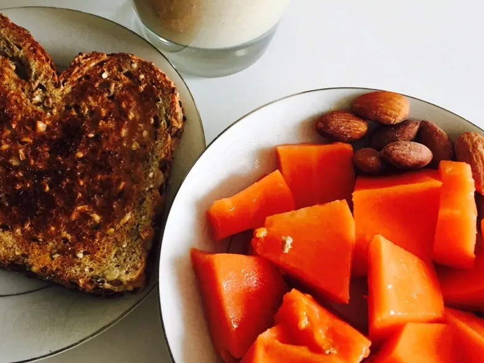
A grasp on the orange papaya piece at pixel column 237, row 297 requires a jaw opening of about 3cm.
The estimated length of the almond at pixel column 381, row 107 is 2cm.
